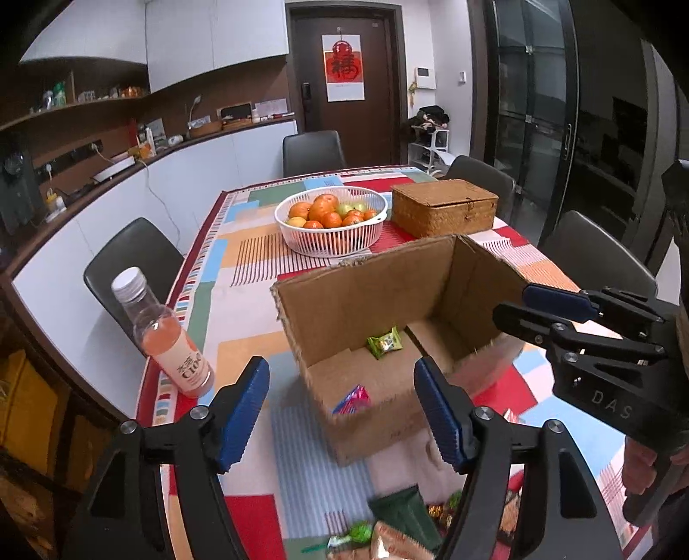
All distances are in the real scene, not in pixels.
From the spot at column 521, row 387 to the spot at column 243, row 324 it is 439 millimeters.
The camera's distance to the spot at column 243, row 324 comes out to 418 millimeters.
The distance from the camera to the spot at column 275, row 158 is 1690 millimeters.
